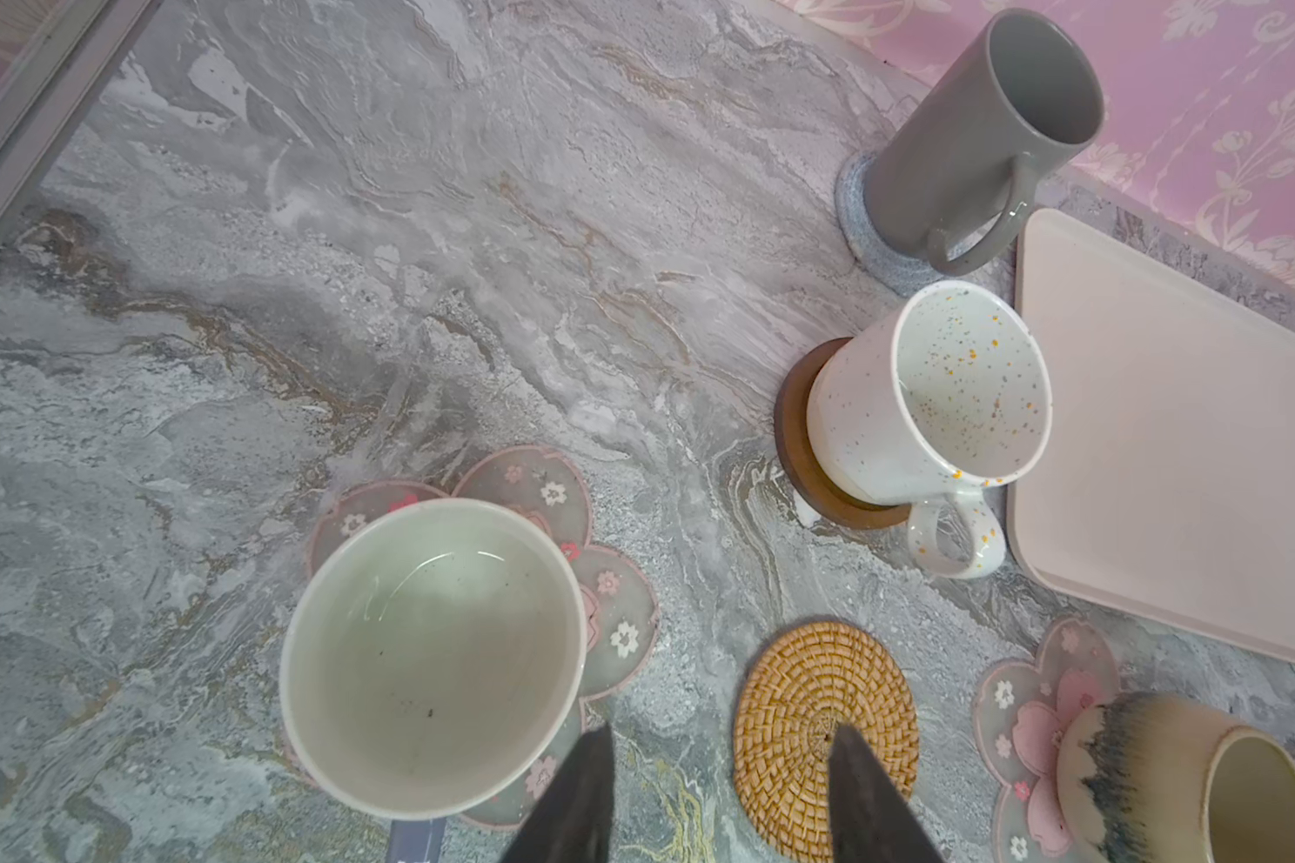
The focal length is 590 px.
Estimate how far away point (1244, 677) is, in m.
0.420
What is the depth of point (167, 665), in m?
0.227
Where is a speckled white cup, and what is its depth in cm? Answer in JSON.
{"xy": [929, 398], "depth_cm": 34.7}
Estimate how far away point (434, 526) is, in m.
0.204
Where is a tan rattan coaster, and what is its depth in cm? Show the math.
Position in the image: (824, 678)
Edge pixels: (744, 805), (897, 668)
Size in the image = sqrt((897 - 744)^2 + (805 - 668)^2) = 205 px
Actual size: about 10.6 cm
Depth = focal length * actual size / size in the image = 590 * 10.6 / 205 = 30.5 cm
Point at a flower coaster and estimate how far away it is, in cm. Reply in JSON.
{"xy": [1033, 696], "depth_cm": 35.5}
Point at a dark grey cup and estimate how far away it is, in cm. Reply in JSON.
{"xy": [1009, 116], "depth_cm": 29.1}
